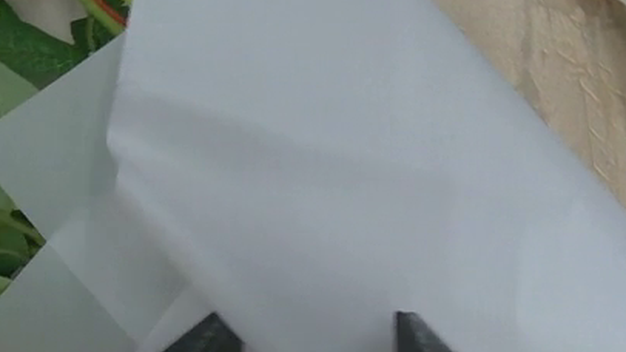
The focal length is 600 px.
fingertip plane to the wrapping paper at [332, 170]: 3.1 centimeters
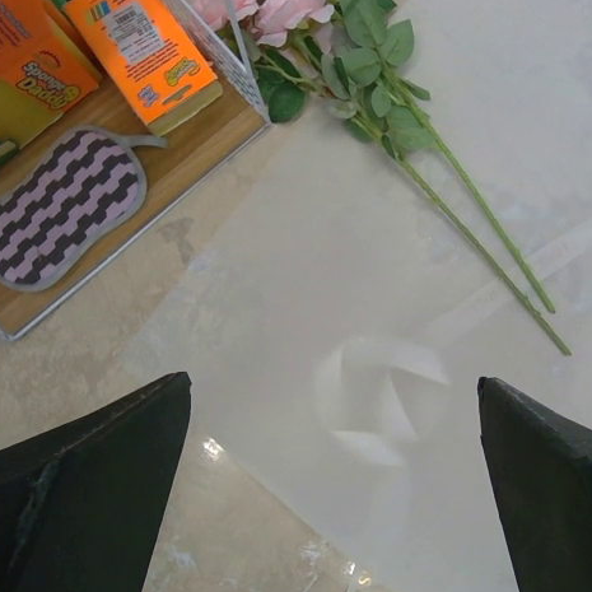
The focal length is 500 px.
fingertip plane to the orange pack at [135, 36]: 35.3 centimeters
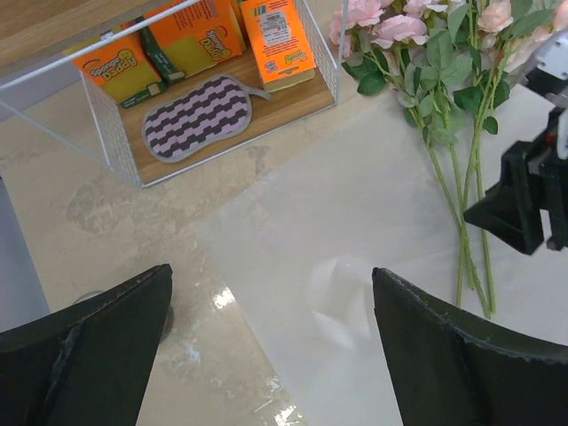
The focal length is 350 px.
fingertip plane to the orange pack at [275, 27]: 40.4 centimeters
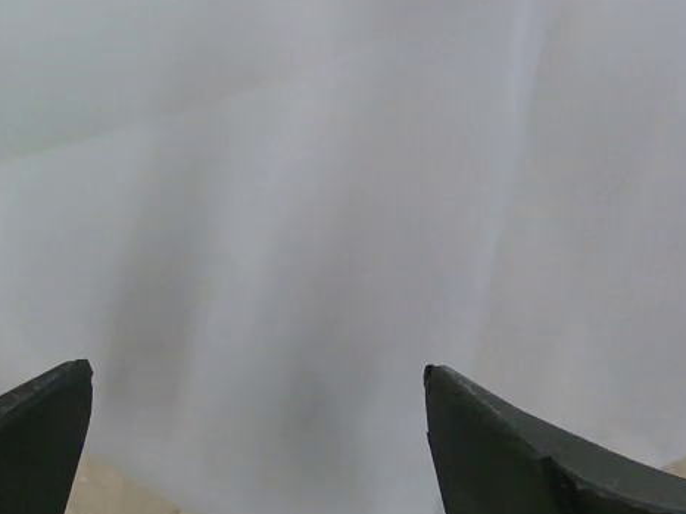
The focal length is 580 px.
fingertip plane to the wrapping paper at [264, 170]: 8.5 centimeters
